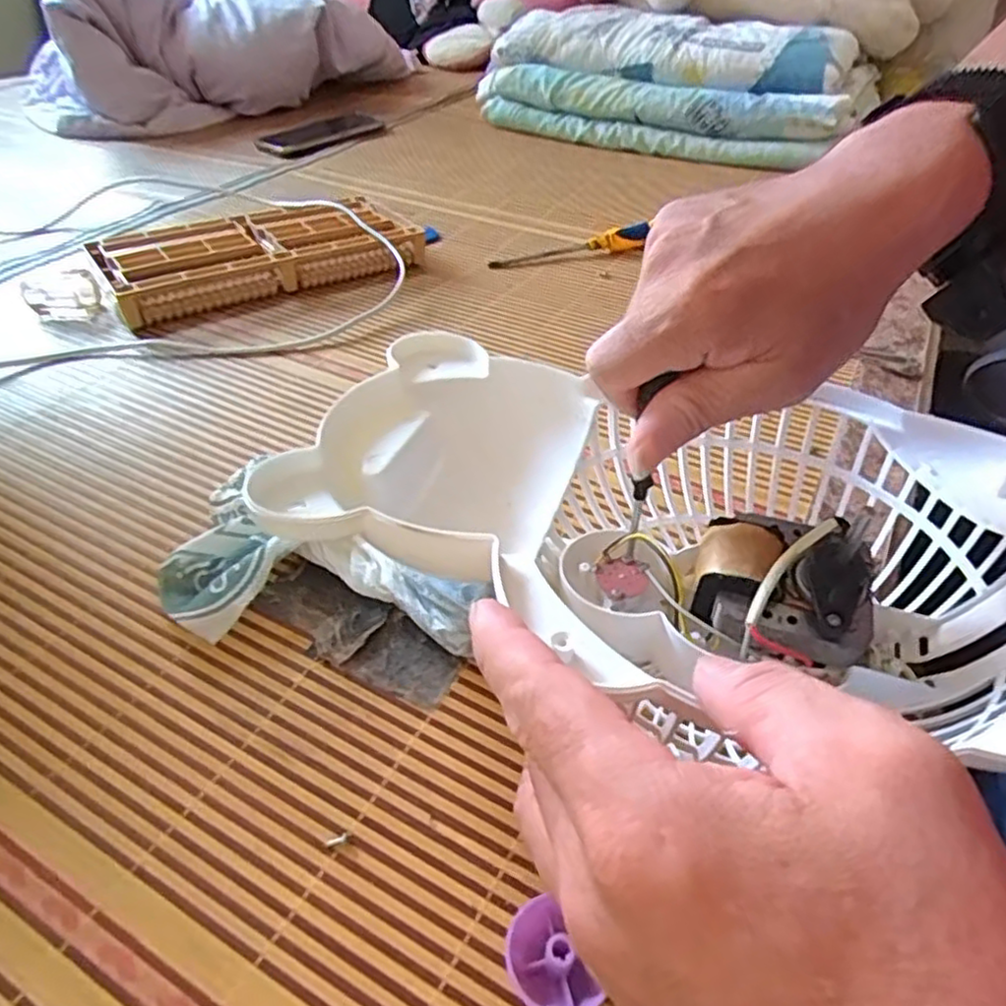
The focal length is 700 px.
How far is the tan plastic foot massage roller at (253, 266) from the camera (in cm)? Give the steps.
Edges: (114, 302), (423, 229)
Actual span ≈ 28.6 cm
Span in the image = √((423 − 114)² + (302 − 229)²) = 318 px
Distance = focal length × actual span ÷ span in the image = 700 × 28.6 ÷ 318 = 63.0 cm
